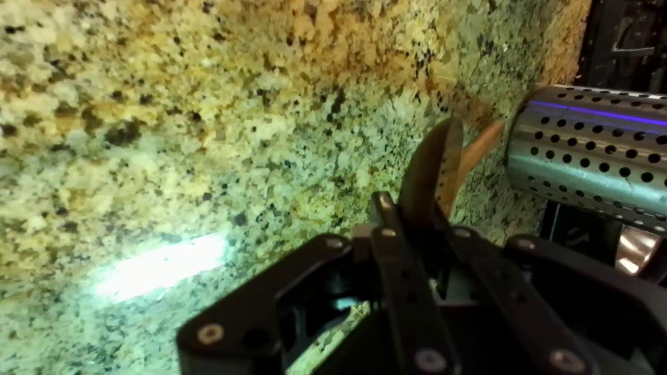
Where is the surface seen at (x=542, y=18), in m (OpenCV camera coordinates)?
(0.196, -0.161, 0.362)

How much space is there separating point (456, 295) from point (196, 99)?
6.22 inches

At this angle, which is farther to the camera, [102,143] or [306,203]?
[306,203]

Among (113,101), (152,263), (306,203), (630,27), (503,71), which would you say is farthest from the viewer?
(630,27)

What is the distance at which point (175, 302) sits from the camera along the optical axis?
0.224 metres

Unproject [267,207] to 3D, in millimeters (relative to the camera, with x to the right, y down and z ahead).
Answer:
(-43, 12, 242)

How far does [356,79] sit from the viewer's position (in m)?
0.255

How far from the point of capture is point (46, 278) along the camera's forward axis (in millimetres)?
181

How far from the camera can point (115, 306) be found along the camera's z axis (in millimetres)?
204

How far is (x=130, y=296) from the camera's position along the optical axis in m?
0.207

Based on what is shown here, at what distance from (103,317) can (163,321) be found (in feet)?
0.105

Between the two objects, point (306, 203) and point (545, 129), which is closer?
point (306, 203)

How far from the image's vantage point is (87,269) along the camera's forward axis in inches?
7.50

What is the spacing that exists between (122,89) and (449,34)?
23.1 centimetres

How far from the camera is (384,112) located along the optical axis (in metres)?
0.278

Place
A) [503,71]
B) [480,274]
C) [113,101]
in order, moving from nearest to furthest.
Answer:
[480,274], [113,101], [503,71]

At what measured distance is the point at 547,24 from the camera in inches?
14.63

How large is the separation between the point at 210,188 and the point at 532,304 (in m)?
0.177

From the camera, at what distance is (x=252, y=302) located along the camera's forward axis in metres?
0.092

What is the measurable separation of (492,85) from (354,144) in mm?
163

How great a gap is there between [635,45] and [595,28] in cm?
13.9

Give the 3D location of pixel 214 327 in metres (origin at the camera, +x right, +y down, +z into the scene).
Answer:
(-0.026, 0.030, 0.084)

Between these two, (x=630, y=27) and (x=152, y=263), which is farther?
(x=630, y=27)
